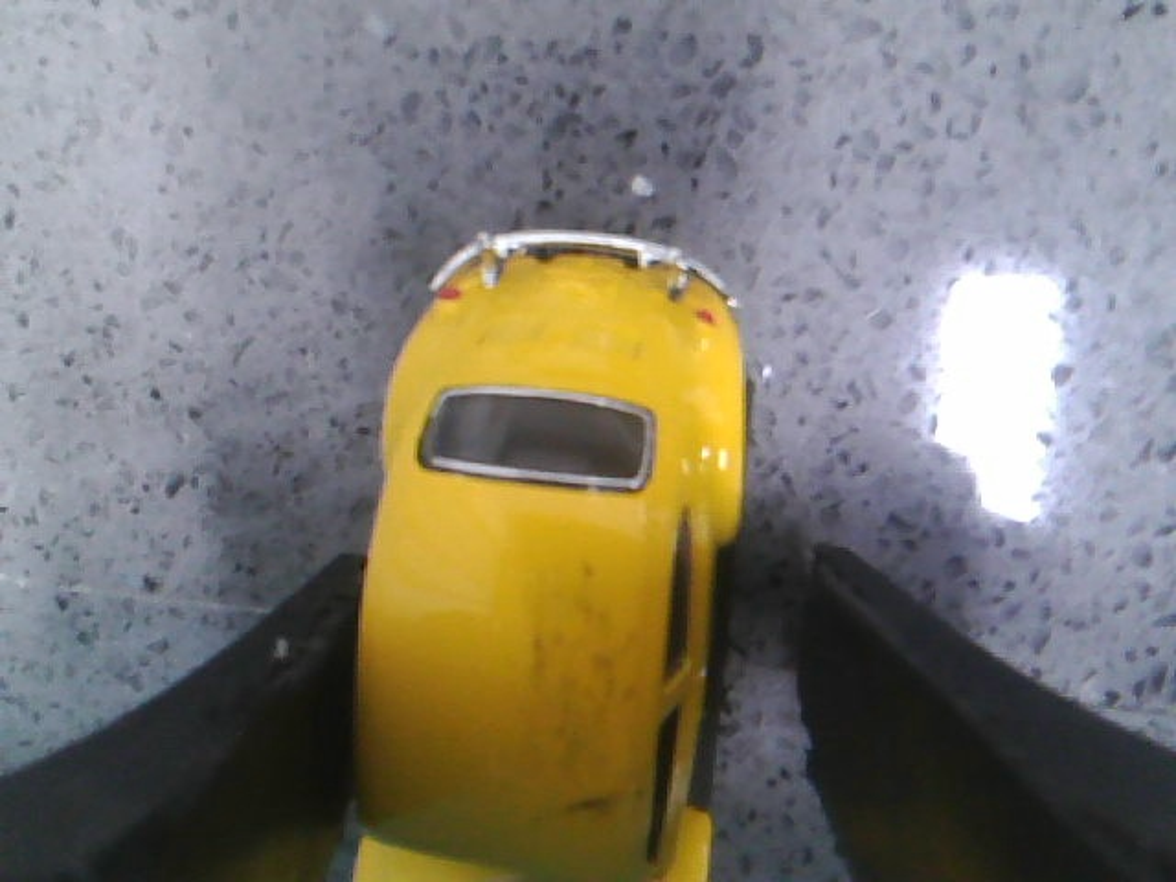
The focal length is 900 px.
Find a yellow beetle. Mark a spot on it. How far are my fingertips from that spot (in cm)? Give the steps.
Where the fingertips would meet: at (586, 662), depth ≈ 11.6 cm
Yellow beetle: at (565, 423), depth ≈ 9.1 cm
Forward = object depth − fingertip depth = 9.1 − 11.6 = -2.5 cm
Right of the fingertips ≈ -0.2 cm
Down from the fingertips ≈ -3.1 cm
Distance = √(forward² + right² + down²) = √((-2.5)² + (-0.2)² + (-3.1)²) = 4.0 cm
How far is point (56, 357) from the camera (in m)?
0.139
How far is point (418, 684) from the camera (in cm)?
8.6
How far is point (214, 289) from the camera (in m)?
0.133
